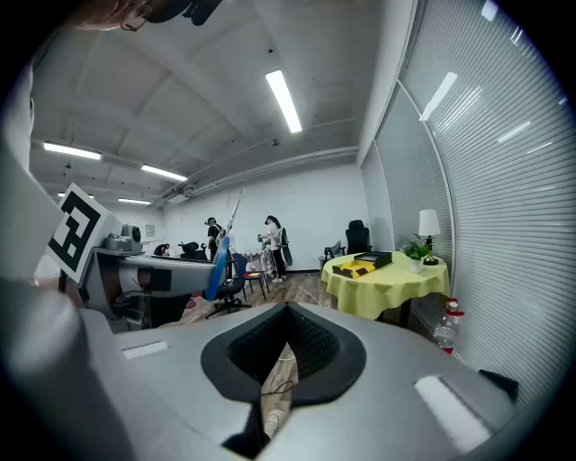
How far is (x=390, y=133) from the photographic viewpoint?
1.221m

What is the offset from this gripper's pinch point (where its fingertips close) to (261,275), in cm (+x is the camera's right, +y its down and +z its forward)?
(-43.9, 65.1, 206.2)

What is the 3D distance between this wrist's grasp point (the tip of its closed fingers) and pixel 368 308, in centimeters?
78.6

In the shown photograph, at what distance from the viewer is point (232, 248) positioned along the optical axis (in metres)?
3.898

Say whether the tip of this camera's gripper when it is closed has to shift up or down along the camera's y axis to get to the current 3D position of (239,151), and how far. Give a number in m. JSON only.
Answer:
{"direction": "up", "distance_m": 1.899}

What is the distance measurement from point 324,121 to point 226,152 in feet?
9.379

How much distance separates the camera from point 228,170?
150.74 inches

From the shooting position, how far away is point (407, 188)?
1.191 metres

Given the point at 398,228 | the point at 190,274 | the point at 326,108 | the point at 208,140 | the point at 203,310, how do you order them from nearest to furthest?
1. the point at 190,274
2. the point at 398,228
3. the point at 203,310
4. the point at 326,108
5. the point at 208,140

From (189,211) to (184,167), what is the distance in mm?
1723

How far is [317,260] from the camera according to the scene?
10.924 feet

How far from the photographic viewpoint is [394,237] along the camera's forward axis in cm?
164.8

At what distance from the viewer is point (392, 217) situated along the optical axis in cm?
165.4

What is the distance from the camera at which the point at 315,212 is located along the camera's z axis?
333.2 cm

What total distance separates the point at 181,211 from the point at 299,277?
5.522m

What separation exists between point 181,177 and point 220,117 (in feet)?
6.394

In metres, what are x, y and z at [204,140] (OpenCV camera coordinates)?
(-2.189, -2.401, 2.826)

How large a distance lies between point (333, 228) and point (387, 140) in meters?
2.164

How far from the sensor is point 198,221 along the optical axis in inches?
177.00

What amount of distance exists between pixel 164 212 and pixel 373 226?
8649 millimetres

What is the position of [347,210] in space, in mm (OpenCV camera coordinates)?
(1422, -535, 3076)

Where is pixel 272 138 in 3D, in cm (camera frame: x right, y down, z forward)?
(-32.0, -187.0, 236.6)

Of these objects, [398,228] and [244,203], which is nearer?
[398,228]

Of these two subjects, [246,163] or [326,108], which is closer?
[326,108]

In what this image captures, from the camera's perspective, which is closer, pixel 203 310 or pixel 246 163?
pixel 203 310

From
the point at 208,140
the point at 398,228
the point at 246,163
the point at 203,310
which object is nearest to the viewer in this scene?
the point at 398,228

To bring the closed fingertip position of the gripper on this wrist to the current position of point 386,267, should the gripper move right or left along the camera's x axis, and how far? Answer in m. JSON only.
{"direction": "right", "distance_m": 0.709}
